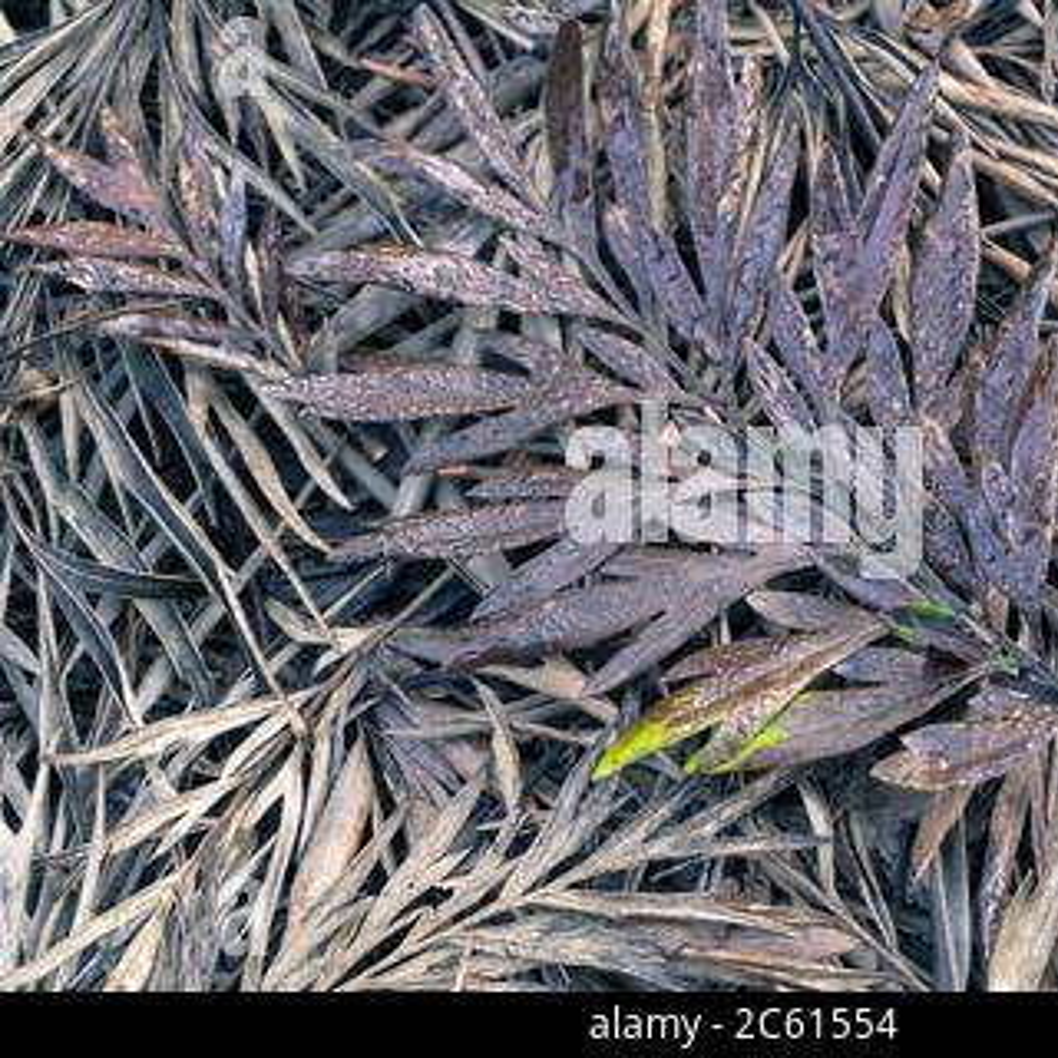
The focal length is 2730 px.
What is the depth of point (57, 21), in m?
0.586
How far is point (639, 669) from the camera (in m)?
0.534
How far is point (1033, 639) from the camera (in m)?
0.534
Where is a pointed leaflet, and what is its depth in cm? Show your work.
Pixel: (1010, 444)
Edges: (1003, 586), (1049, 243)
Span in the image = sqrt((1049 - 1003)^2 + (586 - 243)^2) = 346 px
True span: about 6.8 cm
Distance = focal length * true span / span in the image = 2730 * 6.8 / 346 = 53.7 cm
